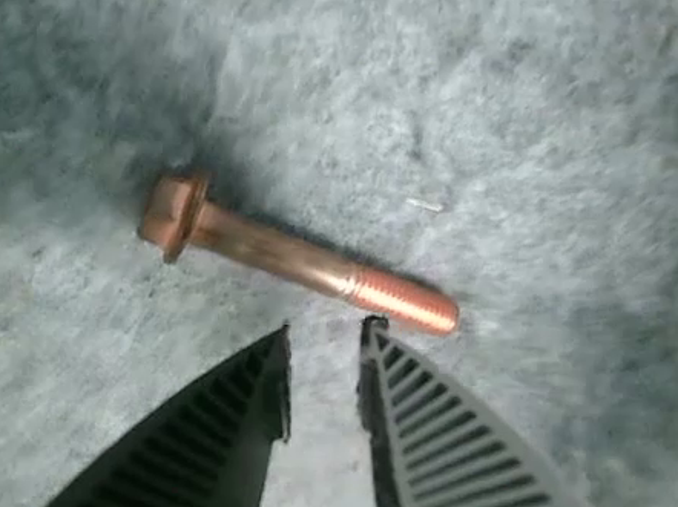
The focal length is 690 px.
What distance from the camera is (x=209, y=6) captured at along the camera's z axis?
0.147 metres

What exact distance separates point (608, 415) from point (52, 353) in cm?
13.9

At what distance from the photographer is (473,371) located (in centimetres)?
17.4

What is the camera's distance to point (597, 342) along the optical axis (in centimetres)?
18.0

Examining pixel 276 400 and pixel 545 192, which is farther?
pixel 545 192

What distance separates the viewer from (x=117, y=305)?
0.152 m

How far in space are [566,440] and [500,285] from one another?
4.6 centimetres

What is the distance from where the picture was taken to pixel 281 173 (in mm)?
156

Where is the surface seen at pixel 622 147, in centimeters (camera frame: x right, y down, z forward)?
(7.0, -2.6, 17.4)

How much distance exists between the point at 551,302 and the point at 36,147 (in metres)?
0.126

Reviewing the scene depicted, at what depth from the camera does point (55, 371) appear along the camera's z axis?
151 mm

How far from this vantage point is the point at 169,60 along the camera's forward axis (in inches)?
5.79

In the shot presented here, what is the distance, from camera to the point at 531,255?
0.566 feet

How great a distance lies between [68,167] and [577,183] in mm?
119

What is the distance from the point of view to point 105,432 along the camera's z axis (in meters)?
0.156

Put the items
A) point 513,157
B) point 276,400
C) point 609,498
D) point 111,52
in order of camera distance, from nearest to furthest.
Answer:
point 276,400
point 111,52
point 513,157
point 609,498

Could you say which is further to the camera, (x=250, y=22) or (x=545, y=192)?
(x=545, y=192)

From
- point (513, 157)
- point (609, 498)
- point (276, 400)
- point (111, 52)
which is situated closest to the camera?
point (276, 400)

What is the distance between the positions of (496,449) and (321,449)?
0.260 feet

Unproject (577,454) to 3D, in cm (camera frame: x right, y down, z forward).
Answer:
(6.2, 5.3, 18.4)

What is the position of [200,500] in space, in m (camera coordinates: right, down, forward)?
(-0.018, 0.032, 0.090)

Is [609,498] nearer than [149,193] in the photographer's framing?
No
